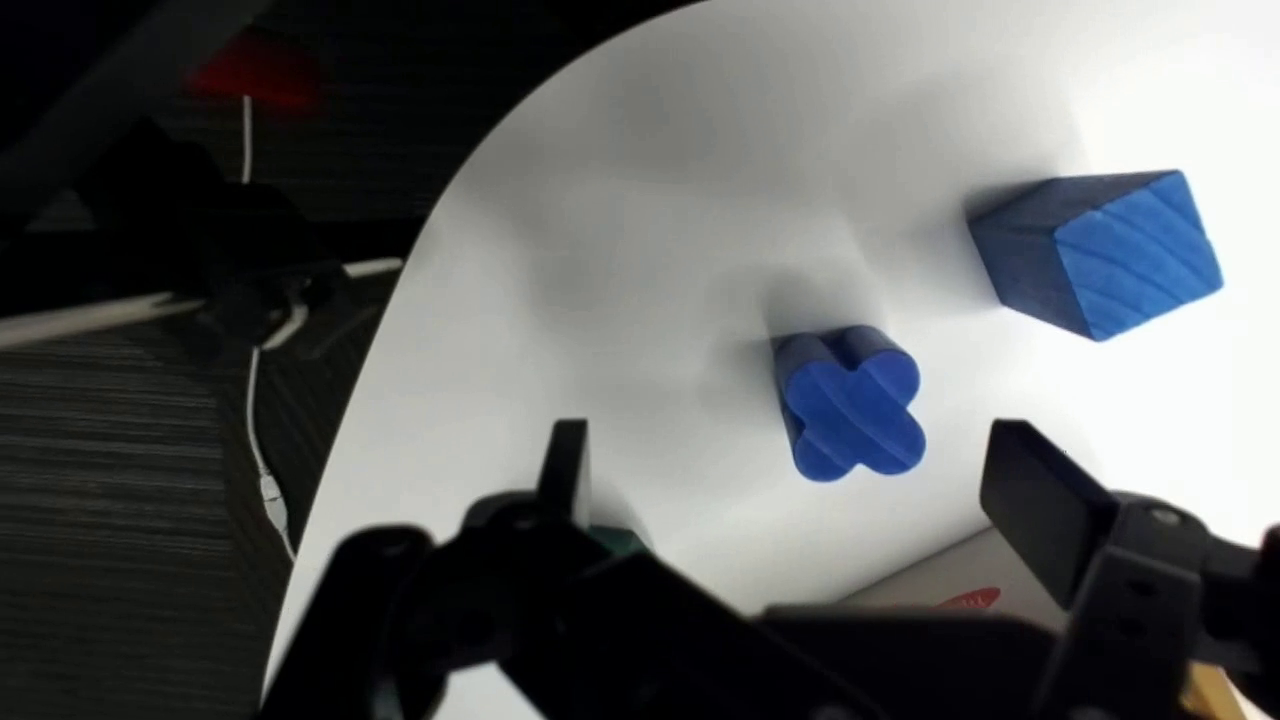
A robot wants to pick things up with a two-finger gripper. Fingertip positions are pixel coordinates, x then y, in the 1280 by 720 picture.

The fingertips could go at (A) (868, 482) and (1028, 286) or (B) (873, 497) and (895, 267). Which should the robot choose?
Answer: B

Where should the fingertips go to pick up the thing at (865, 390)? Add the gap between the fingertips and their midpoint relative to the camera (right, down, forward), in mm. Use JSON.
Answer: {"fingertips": [[747, 402], [937, 377]], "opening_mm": 59, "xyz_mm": [62, 9, 232]}

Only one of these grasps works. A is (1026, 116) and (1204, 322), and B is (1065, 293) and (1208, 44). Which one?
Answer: A

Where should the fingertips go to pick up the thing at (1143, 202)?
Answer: [[1005, 129], [1137, 366]]

